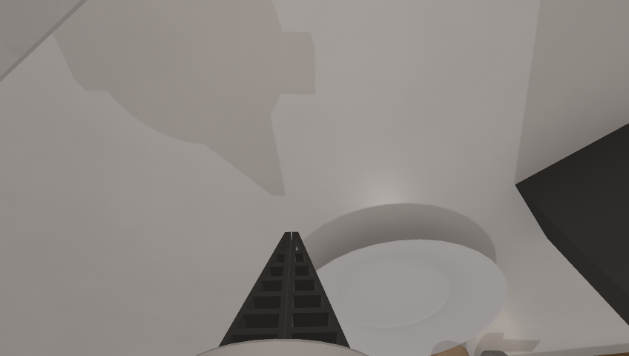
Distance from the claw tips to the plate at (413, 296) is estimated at 5 inches.
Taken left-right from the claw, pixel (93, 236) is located 5 inches to the left.
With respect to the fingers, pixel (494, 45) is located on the right.
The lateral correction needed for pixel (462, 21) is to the right.
